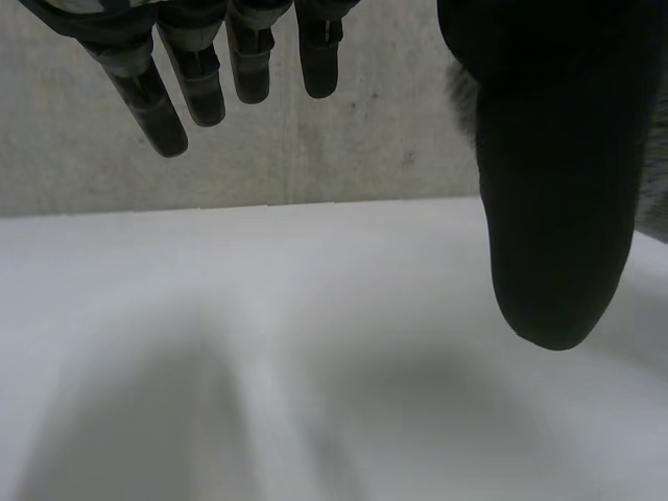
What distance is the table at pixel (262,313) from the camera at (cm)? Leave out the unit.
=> 38.7
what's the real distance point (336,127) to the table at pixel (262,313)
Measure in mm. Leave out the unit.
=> 367
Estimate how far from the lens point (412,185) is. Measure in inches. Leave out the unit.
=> 28.7
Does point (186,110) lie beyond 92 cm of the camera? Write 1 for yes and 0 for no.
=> 0
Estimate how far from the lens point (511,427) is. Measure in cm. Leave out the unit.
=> 29.0
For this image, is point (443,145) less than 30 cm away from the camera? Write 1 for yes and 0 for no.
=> 0
